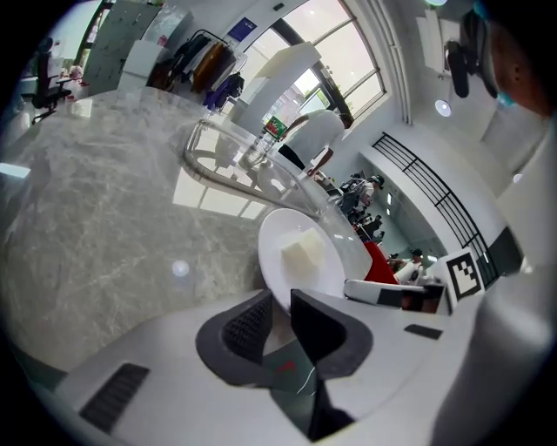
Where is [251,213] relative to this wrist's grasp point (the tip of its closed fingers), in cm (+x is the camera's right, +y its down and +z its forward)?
(-4.7, -6.6, 6.8)

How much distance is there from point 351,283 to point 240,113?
6.437 ft

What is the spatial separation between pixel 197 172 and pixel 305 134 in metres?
1.37

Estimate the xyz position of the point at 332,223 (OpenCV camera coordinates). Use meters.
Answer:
(0.198, 0.002, 0.475)

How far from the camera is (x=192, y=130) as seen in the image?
20.1 centimetres

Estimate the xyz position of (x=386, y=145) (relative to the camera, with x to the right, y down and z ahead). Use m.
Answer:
(3.829, -2.813, 3.518)

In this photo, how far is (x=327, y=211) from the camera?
1.752 feet

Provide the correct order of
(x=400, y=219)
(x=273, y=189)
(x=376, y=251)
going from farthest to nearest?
(x=400, y=219) > (x=376, y=251) > (x=273, y=189)

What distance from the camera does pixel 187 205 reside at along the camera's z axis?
11.5cm

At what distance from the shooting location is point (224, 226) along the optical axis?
13.2 centimetres

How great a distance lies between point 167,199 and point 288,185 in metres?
0.31

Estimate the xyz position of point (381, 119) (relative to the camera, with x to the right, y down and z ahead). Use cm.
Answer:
(343.5, -351.3, 307.0)

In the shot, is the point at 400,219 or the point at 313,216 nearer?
the point at 313,216

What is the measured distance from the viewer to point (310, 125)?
1135 mm

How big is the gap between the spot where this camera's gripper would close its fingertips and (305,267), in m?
0.04

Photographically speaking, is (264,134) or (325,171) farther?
(325,171)

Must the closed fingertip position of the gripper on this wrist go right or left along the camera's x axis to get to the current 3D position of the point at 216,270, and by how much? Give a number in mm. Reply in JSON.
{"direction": "left", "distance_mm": 61}

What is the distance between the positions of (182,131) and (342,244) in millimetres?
498

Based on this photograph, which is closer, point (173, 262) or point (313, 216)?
point (173, 262)

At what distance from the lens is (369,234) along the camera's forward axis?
300.7 cm

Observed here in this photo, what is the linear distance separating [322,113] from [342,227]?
1.25 m

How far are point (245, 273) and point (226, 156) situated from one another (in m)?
0.22

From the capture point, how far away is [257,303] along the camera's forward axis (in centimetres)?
8.1

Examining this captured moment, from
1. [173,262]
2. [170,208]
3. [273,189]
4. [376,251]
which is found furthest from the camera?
[376,251]

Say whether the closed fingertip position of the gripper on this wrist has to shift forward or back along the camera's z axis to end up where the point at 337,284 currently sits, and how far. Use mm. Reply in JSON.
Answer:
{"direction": "forward", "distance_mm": 44}

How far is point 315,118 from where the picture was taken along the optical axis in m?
1.09

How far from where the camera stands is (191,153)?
0.526 ft
